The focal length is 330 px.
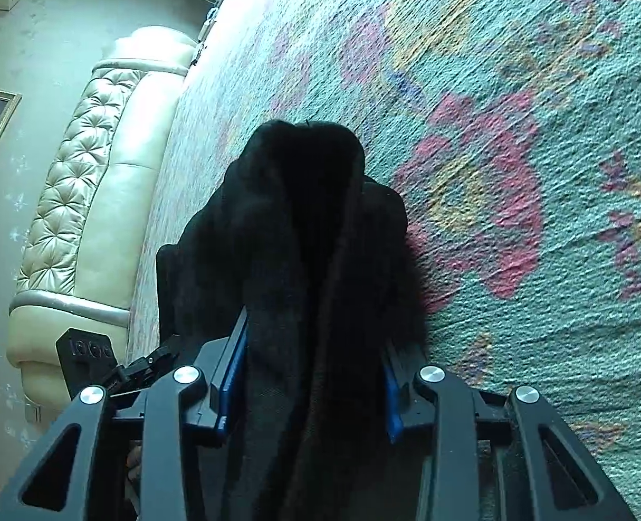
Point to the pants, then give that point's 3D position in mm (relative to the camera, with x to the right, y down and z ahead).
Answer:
(305, 218), at (-5, -13, 102)

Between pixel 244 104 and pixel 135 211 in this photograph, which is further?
pixel 135 211

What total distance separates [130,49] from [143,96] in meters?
0.409

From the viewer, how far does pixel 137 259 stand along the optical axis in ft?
3.765

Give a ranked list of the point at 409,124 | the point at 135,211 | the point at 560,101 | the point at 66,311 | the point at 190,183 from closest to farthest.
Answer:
the point at 560,101 < the point at 409,124 < the point at 190,183 < the point at 66,311 < the point at 135,211

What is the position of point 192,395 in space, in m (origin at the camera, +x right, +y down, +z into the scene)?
(-0.033, 0.035, 0.074)

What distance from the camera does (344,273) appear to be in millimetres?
94

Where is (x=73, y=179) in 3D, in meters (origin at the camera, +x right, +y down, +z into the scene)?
(-1.103, -0.338, 1.104)

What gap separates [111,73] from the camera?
4.116 ft

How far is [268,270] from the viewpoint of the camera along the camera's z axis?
0.097 m

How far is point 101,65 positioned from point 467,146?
201.1cm

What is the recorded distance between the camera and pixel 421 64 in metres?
0.122

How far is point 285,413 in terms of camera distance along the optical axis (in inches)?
3.38

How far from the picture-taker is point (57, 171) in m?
1.081

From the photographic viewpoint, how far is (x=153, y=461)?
0.164 feet

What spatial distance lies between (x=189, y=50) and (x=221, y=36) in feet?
2.972

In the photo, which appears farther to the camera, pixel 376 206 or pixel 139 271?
pixel 139 271

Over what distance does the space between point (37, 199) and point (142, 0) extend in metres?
1.708
